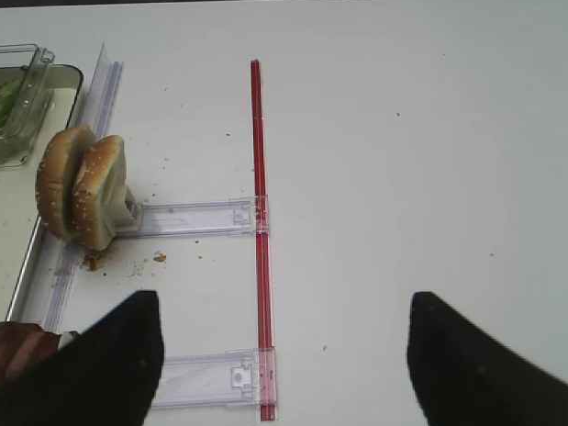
how far the red strip at x=258, y=226 from the surface at x=289, y=98
Answer "null" if you can't see it.
around 17.4 centimetres
What depth does the camera see the surface at x=370, y=208 at?
around 41.3 centimetres
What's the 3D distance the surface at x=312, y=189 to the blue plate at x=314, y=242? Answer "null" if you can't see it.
null
